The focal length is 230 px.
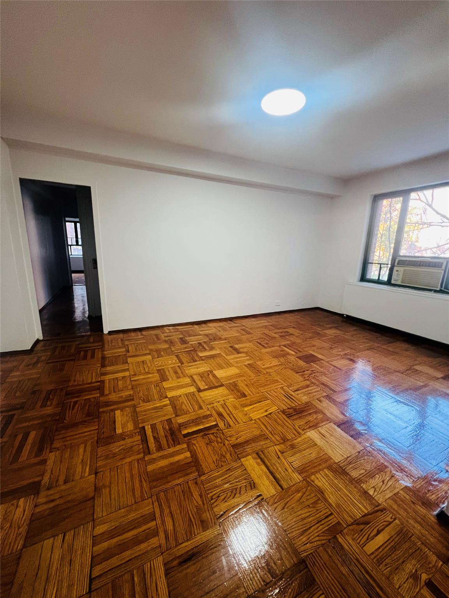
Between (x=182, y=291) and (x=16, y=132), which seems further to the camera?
(x=182, y=291)

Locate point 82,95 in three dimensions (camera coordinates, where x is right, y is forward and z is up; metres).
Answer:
(-1.24, 1.96, 1.77)

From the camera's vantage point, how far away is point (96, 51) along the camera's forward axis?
1.52m

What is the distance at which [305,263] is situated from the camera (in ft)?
14.8

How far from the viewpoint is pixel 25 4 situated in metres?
1.23

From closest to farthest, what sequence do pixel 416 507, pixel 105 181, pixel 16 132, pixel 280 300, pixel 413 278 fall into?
pixel 416 507, pixel 16 132, pixel 105 181, pixel 413 278, pixel 280 300

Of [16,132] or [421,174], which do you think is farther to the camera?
[421,174]

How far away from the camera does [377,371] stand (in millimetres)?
2441

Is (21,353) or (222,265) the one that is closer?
(21,353)

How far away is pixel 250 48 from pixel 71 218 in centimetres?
871

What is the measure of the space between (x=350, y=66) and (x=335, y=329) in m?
3.11

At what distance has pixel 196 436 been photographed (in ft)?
5.02

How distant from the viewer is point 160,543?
3.15ft

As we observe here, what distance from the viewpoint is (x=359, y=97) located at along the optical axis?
1869 millimetres

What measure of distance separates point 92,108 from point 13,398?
2678 millimetres

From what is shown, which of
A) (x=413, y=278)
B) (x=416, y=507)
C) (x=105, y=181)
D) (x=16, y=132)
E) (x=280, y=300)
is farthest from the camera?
(x=280, y=300)

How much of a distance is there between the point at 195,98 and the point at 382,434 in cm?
306

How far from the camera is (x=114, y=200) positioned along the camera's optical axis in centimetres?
292

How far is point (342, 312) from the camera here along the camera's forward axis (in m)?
4.31

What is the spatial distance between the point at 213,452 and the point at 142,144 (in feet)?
10.7

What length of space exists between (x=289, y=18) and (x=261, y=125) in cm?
112

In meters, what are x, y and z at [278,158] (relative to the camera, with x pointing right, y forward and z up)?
(0.77, 3.23, 2.02)

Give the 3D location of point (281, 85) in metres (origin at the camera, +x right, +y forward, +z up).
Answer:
(0.45, 1.76, 1.67)
